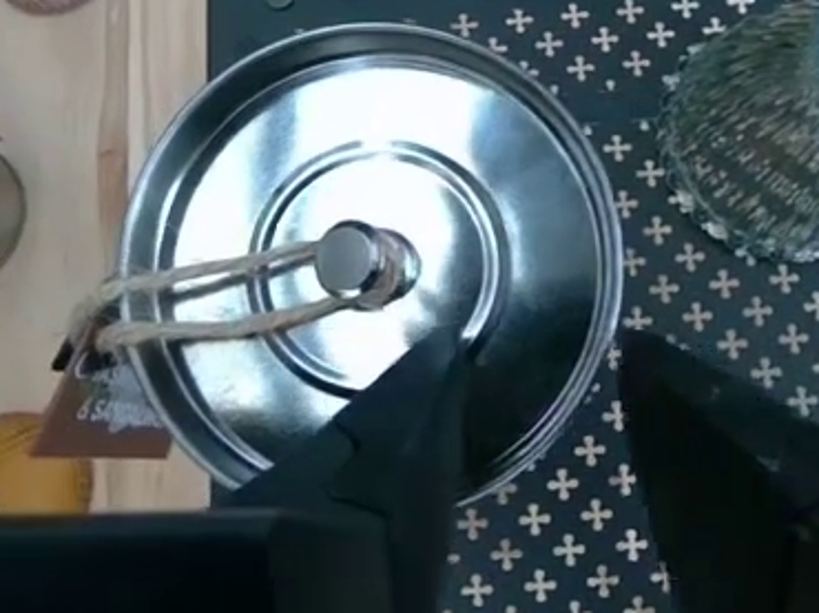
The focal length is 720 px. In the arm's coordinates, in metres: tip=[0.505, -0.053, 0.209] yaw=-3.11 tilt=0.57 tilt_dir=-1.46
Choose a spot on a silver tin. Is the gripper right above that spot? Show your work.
Silver tin: at (375, 125)
Spot straight below the gripper: (535, 374)
Error right in the image ≈ -0.027 m
Error up in the image ≈ 0.035 m
Image right, in the arm's axes = (cos(yaw), sin(yaw)) = (cos(-3.11), sin(-3.11)) = (-1.000, -0.032)
Image up, in the arm's axes = (-sin(yaw), cos(yaw)) = (0.032, -1.000)
Move = error right × image right + error up × image up = -0.027 × (-1.000, -0.032) + 0.035 × (0.032, -1.000) = (0.028, -0.034) m
Goal = tip + move = (0.505, -0.053) + (0.028, -0.034) = (0.533, -0.087) m
Length of the move = √(0.028² + (-0.034)²) = 0.044 m
Lined up (within 0.02 m)? 0.044 ≥ 0.02, so no
